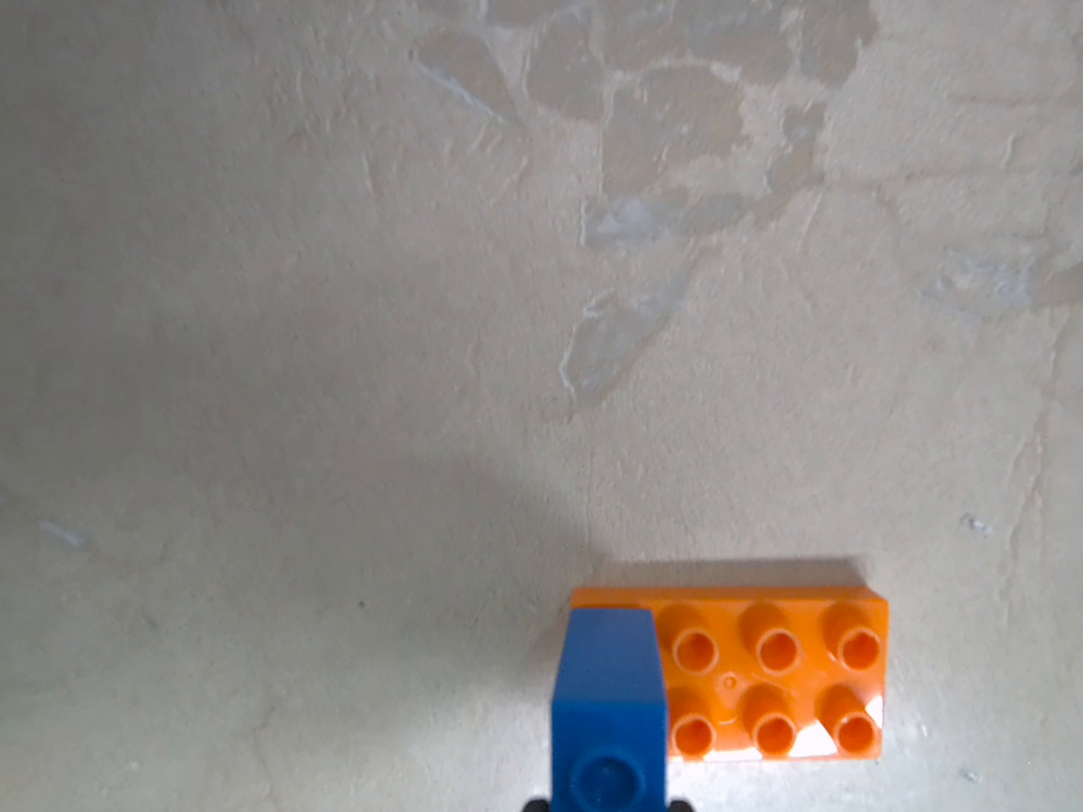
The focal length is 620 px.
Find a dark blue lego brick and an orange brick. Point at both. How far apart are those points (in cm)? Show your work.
Dark blue lego brick: at (611, 709), depth: about 8.5 cm
Orange brick: at (771, 655), depth: about 12.3 cm
Difference in the image plane: about 3.2 cm
Depth difference = 12.3 - 8.5 = 3.8 cm
Straight-line distance = sqrt(difference in the image plane^2 + depth difference^2) = sqrt(3.2^2 + 3.8^2) = 5.0 cm
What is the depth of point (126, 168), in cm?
11.4
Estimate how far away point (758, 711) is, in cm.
12.2
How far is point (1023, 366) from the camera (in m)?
0.124
